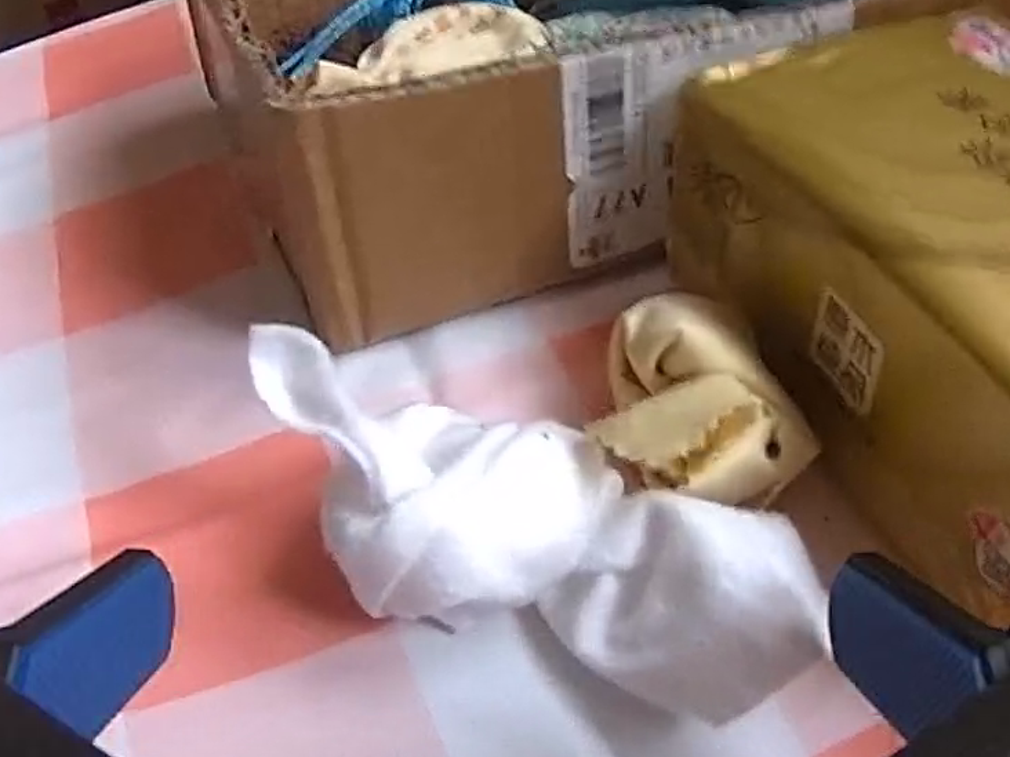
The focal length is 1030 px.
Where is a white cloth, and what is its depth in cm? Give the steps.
Pixel: (447, 515)
Edges: (495, 609), (562, 427)
Span in pixels = sqrt((562 - 495)^2 + (609 - 427)^2) = 194 px
Physical span: about 3.4 cm
Distance = focal length * physical span / span in pixels = 1030 * 3.4 / 194 = 18.1 cm
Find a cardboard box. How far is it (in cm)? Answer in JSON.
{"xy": [417, 204], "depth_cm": 21.3}
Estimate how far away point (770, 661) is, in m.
0.15
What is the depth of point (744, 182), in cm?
19.6
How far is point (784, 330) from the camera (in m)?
0.20
